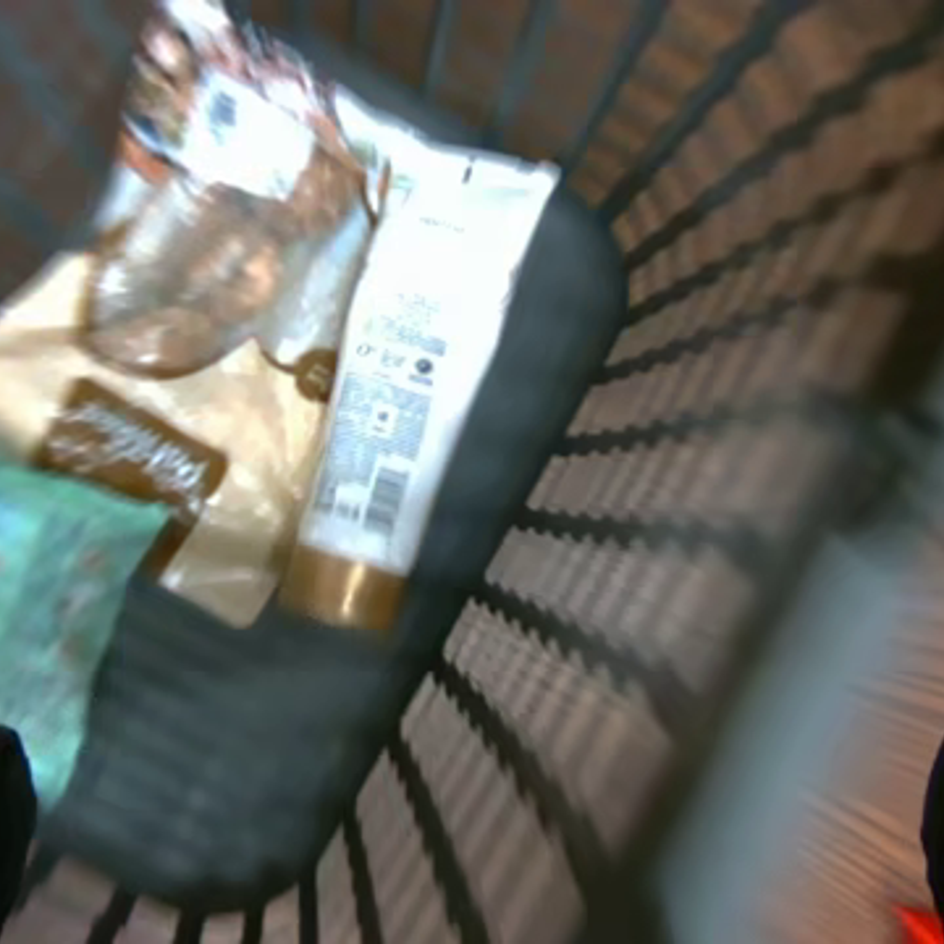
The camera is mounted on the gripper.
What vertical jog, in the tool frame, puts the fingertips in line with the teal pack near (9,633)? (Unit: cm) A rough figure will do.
14 down
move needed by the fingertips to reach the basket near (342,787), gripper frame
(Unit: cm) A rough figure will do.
5 left, 21 down and 20 forward
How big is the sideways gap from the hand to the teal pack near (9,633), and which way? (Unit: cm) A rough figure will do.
18 left
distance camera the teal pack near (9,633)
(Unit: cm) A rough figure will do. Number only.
34
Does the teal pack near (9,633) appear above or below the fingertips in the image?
above
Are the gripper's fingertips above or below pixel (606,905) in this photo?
above
